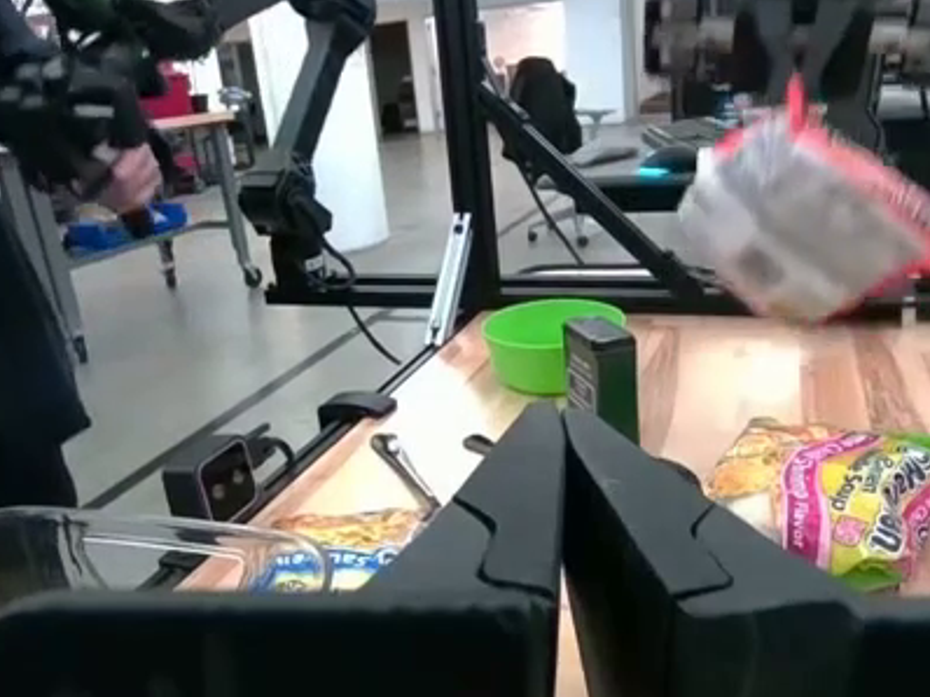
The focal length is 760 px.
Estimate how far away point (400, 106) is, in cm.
450.0
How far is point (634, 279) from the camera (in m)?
0.819
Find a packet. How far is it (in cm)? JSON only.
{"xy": [363, 539], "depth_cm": 36.6}
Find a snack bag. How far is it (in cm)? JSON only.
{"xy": [835, 490], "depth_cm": 36.6}
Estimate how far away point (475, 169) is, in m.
0.793
